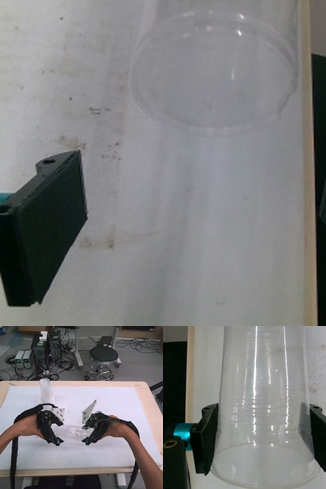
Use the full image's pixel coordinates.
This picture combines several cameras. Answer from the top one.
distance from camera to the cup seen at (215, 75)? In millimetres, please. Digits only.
232

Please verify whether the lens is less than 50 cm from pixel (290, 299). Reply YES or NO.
YES

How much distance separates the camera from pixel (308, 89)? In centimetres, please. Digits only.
23.4

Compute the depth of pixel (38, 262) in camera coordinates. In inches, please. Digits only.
3.0

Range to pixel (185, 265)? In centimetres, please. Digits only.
20.6

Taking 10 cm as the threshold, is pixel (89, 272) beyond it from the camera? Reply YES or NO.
YES

